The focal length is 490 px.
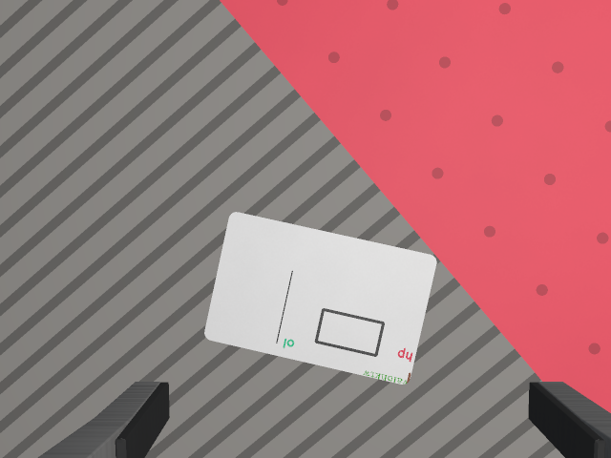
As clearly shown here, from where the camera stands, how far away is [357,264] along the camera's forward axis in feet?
0.647

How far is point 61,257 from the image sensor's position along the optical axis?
0.667ft

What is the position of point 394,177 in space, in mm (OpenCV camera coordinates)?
(36, -21, 197)

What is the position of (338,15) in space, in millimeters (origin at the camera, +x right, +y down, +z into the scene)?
(13, -86, 197)

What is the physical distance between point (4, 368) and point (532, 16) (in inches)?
10.24

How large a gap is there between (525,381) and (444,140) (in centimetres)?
10.2

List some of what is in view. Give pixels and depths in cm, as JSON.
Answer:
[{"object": "card", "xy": [320, 298], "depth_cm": 19.8}]

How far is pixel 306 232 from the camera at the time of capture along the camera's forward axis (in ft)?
0.649

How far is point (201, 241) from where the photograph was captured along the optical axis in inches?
7.90

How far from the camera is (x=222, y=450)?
0.664 feet

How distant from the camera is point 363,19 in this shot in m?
0.196

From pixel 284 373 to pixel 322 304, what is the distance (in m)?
0.033

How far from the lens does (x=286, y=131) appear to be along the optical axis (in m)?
0.198

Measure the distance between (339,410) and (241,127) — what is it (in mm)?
123

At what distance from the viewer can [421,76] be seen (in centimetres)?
19.6
